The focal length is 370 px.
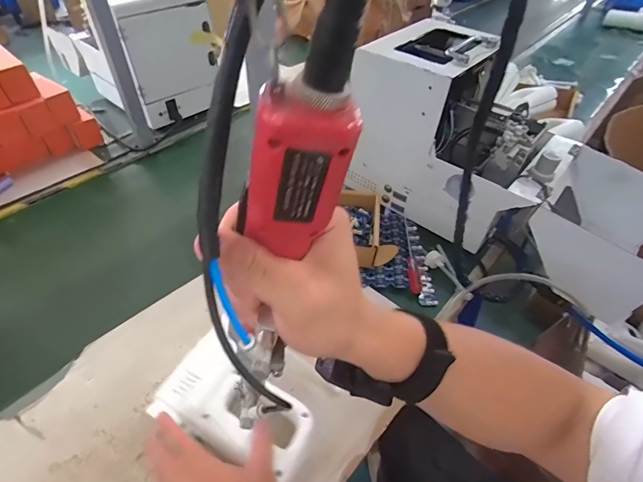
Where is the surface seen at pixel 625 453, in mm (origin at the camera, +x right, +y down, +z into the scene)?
(209, 146, 259)

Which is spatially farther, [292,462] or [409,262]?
[409,262]

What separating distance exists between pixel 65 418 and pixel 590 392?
0.55m

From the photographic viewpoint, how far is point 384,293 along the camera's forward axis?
588mm

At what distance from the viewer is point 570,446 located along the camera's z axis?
301 millimetres

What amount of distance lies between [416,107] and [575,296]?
373mm

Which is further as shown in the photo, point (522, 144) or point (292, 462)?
point (522, 144)

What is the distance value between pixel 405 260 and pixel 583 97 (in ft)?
3.25

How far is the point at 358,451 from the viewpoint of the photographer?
42.8cm

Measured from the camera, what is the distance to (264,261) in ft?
0.57

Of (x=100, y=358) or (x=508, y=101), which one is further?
(x=508, y=101)

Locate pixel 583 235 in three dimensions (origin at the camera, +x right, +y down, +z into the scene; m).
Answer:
(0.357, -0.008, 0.517)

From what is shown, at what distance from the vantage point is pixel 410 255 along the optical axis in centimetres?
63.4

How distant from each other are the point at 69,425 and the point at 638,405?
56.5 centimetres

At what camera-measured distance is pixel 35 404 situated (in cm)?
44.1

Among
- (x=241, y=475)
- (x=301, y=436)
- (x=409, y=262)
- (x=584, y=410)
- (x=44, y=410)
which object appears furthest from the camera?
(x=409, y=262)

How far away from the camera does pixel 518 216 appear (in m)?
0.66

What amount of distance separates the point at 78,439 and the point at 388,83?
638 mm

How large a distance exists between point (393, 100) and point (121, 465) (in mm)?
617

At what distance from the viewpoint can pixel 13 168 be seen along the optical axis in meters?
0.79

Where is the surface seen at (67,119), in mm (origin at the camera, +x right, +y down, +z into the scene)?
(-565, -271, 812)

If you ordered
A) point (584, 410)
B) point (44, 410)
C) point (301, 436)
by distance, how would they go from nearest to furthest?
point (584, 410) < point (301, 436) < point (44, 410)

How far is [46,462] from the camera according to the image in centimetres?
40.6
